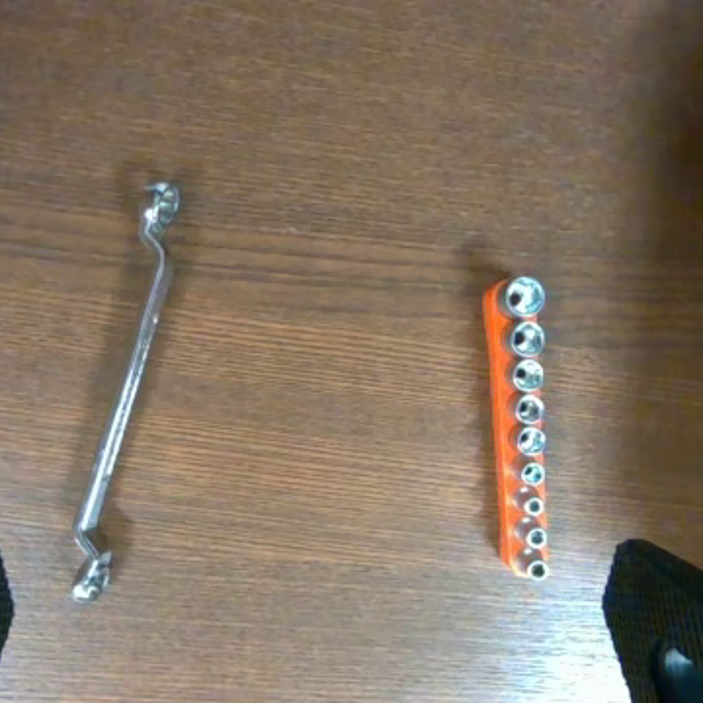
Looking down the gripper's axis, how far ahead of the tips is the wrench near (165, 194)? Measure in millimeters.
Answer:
177 mm or so.
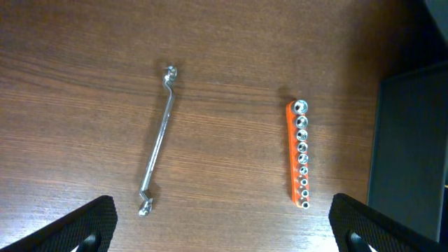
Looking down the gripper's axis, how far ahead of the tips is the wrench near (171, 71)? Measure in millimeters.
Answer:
178 mm or so.
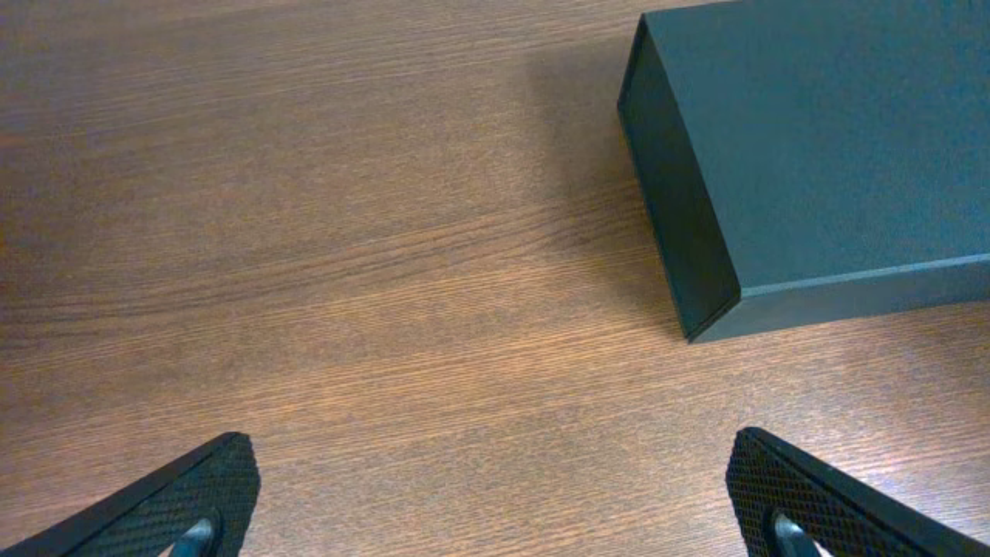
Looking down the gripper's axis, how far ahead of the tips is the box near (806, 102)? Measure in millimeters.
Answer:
209 mm or so.
